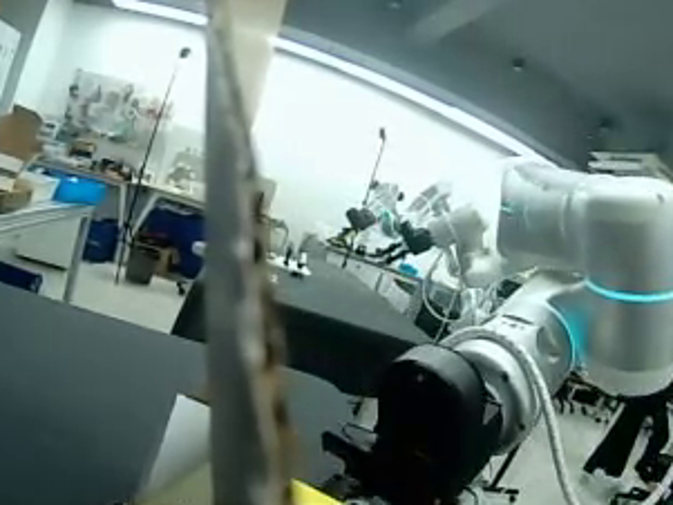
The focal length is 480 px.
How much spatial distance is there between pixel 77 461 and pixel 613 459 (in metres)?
3.321

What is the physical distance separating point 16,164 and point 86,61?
12.535ft

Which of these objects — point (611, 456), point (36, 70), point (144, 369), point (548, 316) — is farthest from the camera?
point (36, 70)

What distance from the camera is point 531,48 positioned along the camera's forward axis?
13.222ft

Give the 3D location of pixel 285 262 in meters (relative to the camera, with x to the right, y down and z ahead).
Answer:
(-0.199, 0.039, 1.822)

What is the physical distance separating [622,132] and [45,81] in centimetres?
635.0

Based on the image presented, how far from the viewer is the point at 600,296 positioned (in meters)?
0.379

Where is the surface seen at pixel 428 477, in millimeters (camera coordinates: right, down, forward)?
(66, 144, 282)

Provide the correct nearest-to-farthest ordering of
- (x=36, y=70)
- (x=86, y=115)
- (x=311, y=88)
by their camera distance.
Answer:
(x=36, y=70), (x=86, y=115), (x=311, y=88)

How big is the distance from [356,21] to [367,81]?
0.778 meters

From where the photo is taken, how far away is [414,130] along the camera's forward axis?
5200 mm

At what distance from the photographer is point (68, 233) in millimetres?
3288

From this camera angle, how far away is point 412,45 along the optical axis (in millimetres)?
4527

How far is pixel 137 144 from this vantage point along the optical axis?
4397mm

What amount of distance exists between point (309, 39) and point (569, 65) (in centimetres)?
259.2

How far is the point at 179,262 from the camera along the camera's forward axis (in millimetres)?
3885

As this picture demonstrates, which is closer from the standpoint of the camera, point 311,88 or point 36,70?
point 36,70

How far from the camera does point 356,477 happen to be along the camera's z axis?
11.82 inches

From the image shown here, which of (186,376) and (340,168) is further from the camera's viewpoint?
(340,168)

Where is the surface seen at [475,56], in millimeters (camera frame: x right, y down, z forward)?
(1591, -2122, 4696)

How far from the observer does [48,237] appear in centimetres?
322.1

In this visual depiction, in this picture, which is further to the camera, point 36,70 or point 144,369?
point 36,70

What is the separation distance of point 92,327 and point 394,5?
15.018ft
